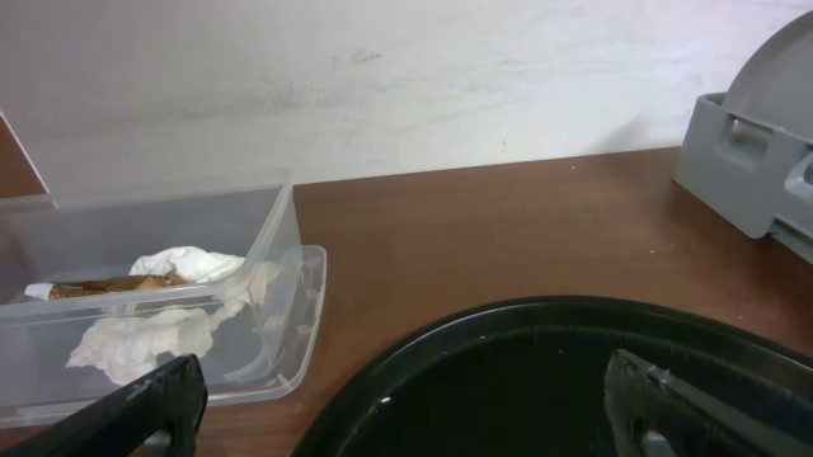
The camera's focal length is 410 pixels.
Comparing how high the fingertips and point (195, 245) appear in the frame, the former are lower.
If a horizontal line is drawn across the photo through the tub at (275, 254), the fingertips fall below it.
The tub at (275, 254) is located 24.2 cm from the end effector's fingertips.
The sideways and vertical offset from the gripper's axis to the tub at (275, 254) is 10.1 cm to the left and 8.4 cm down.
